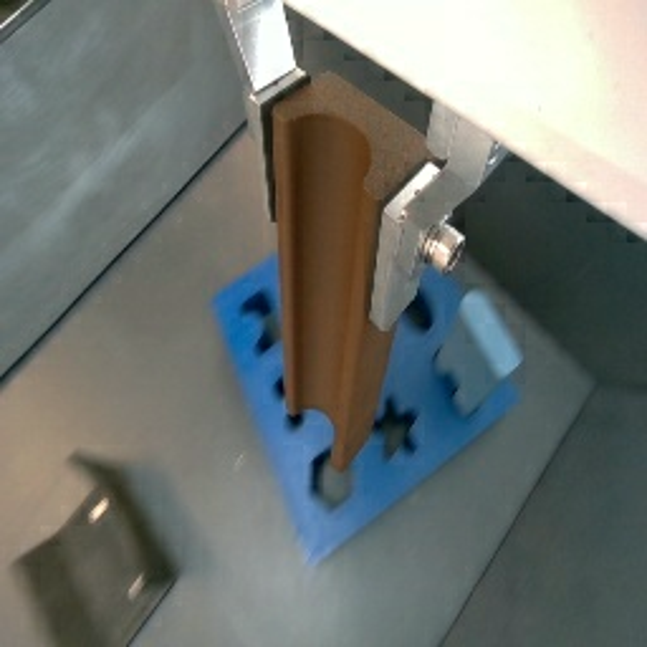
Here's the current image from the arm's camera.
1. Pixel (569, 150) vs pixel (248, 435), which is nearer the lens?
pixel (569, 150)
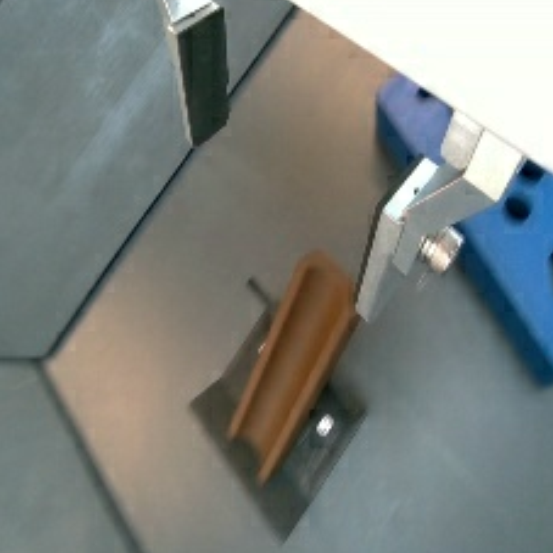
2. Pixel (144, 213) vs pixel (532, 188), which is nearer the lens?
pixel (532, 188)
